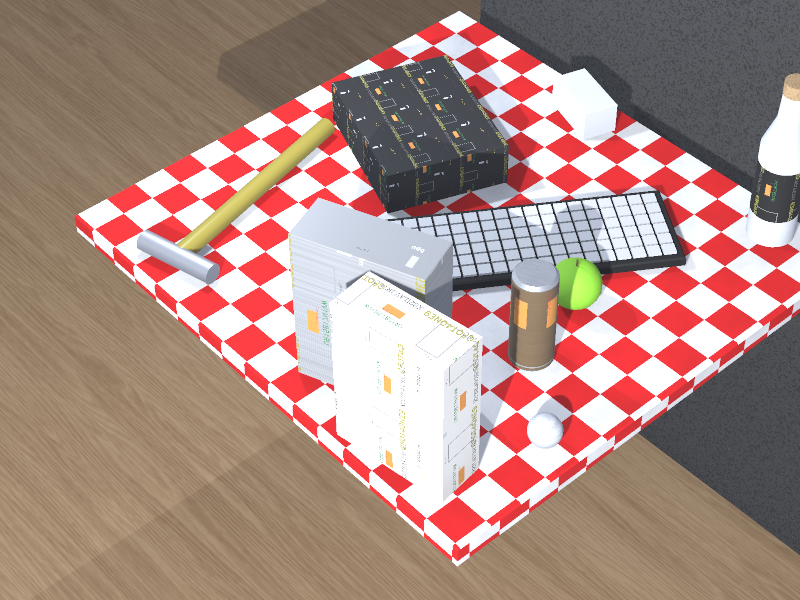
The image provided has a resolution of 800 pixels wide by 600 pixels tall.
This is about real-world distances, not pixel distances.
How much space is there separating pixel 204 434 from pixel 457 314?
848 mm

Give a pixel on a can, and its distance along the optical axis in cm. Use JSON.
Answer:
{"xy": [533, 314], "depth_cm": 189.1}

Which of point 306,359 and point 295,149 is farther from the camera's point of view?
point 295,149

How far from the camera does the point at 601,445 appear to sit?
188.2 cm

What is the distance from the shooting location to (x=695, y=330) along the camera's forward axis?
2005 mm

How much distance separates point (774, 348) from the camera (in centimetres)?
238.2

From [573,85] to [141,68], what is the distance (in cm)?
142.2

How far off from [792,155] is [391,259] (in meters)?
0.535

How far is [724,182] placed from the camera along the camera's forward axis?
7.200 feet

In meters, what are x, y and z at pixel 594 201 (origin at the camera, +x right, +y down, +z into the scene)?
(0.244, -0.123, 2.145)

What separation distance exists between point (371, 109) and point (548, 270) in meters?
0.437

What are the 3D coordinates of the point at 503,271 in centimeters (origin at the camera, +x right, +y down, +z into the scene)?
(12.4, -3.4, 205.6)

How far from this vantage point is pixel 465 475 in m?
1.838

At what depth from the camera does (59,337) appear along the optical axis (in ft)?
9.575

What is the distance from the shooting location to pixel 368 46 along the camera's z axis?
3509 millimetres

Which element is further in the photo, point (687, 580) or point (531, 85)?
point (687, 580)

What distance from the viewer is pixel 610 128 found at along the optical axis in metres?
2.266

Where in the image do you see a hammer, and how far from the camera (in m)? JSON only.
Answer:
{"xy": [230, 210], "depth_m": 2.131}
